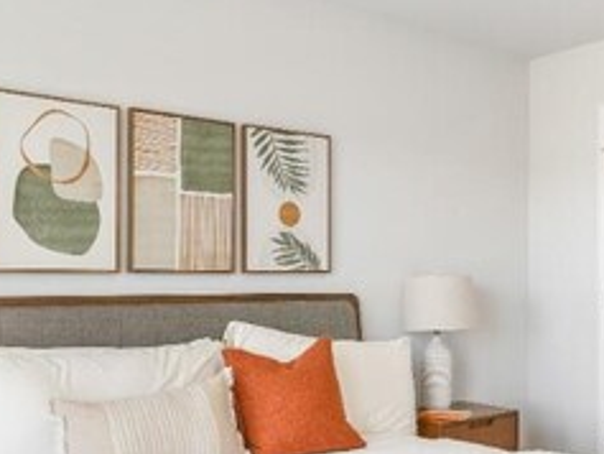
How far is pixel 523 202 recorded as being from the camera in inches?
177

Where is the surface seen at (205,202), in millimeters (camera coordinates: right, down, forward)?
(-355, -91, 3462)

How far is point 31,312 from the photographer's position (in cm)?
302

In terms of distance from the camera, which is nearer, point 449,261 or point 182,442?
point 182,442

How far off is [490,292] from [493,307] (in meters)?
0.09

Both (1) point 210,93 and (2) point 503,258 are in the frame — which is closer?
(1) point 210,93

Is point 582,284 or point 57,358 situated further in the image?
point 582,284

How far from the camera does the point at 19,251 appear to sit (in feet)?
10.2

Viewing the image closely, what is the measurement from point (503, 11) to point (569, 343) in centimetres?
174

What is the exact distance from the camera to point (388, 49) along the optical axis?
4021mm

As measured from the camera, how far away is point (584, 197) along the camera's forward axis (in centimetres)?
419

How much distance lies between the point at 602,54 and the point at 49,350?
2934mm

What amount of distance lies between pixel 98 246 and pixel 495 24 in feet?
6.87

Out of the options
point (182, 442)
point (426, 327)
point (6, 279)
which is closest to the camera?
point (182, 442)

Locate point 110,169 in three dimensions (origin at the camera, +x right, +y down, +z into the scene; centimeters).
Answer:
(-66, -20, 326)

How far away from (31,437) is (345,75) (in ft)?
6.80

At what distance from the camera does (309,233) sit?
3.74 metres

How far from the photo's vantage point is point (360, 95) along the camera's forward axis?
393 centimetres

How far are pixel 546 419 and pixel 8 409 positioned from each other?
9.15 feet

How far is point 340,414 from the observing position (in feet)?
9.72

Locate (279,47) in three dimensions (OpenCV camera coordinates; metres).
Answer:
(-0.07, -0.76, 3.70)

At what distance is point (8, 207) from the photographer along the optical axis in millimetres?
3089

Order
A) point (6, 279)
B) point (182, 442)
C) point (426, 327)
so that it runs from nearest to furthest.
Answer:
point (182, 442) < point (6, 279) < point (426, 327)
